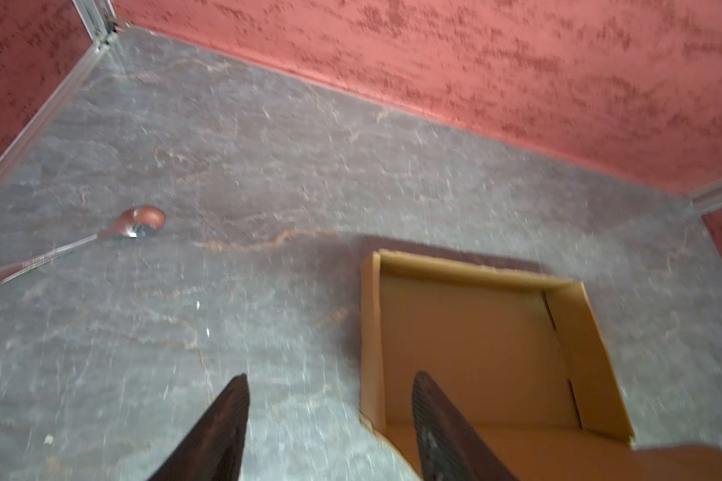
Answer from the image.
The box at pixel column 465, row 349 is fixed in place; which horizontal direction should the metal spoon at pixel column 75, row 244 be shifted to reach it?
Right.
Would the fingertips overshoot the level of the box at pixel column 465, row 349 were the gripper moved 4 inches forward along its axis?
No.
Picture-wise, does getting the metal spoon at pixel column 75, row 244 to the box at pixel column 465, row 349 require moving it down or up?
Down.
Moving 6 inches along the pointing direction, do the gripper's fingertips overshoot the metal spoon at pixel column 75, row 244?
No.
